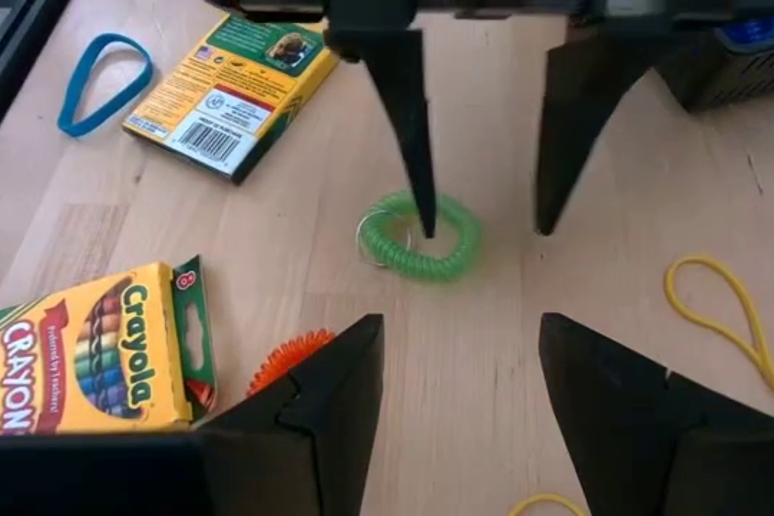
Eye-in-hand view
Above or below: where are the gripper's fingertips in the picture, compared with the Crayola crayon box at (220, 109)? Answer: Below
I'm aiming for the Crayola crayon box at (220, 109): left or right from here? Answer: Left
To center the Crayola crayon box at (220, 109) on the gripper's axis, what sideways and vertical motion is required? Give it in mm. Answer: 114 millimeters to the left, then 42 millimeters up
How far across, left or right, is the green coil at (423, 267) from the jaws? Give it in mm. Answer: 11 millimeters to the left
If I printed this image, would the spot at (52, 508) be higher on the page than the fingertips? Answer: No
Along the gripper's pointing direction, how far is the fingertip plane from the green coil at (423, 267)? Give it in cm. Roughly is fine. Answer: 9 centimeters
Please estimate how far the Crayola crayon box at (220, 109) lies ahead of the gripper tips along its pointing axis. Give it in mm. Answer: 151 millimeters
